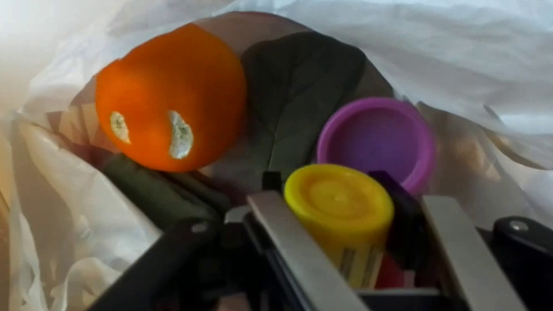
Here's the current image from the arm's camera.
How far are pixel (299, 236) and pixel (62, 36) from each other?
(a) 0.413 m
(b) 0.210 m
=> b
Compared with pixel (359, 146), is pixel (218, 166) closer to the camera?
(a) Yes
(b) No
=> b
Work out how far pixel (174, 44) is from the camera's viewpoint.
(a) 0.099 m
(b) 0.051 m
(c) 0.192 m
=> c
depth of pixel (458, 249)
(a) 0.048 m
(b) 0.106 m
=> b
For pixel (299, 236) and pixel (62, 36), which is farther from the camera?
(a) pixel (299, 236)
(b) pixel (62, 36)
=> b
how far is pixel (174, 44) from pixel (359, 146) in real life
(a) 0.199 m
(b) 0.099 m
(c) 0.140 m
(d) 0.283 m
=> b
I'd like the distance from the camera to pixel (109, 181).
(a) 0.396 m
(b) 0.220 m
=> b
